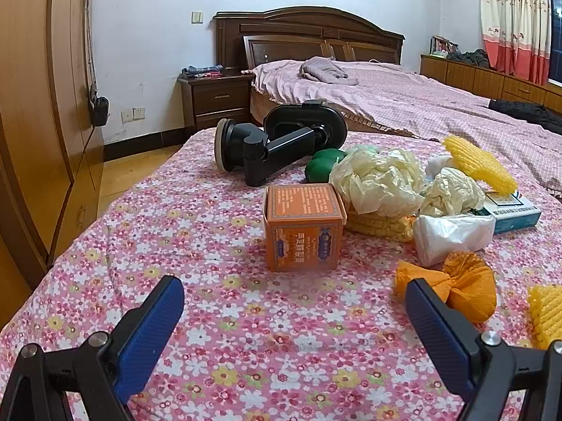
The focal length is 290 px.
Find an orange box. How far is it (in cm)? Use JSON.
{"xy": [302, 227], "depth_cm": 17.3}
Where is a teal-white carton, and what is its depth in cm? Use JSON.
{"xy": [511, 209], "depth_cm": 22.7}
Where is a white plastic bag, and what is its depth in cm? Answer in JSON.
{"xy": [452, 235], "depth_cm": 18.6}
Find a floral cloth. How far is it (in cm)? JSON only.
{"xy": [215, 309], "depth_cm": 15.8}
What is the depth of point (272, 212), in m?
0.177
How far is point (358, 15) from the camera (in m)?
2.347
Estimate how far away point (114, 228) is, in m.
0.214
